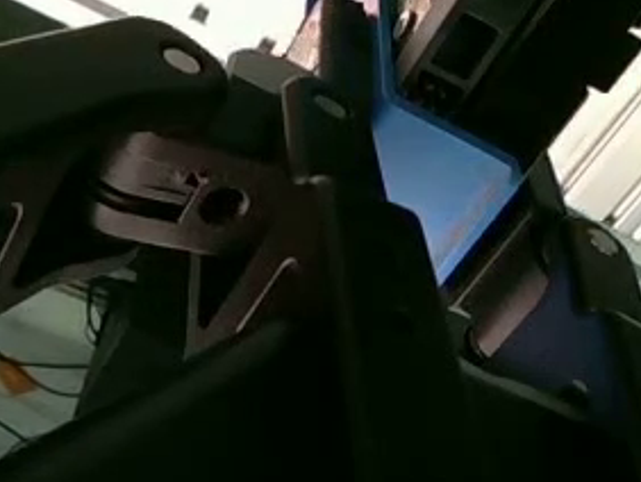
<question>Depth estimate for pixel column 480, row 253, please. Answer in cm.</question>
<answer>14.5 centimetres</answer>
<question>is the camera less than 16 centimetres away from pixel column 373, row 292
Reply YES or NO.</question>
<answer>YES</answer>
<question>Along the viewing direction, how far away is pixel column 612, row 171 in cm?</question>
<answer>53.0 centimetres</answer>
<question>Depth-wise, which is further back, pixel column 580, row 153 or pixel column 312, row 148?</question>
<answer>Pixel column 580, row 153</answer>
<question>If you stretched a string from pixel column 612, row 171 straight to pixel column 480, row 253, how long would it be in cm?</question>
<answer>41.5 centimetres</answer>
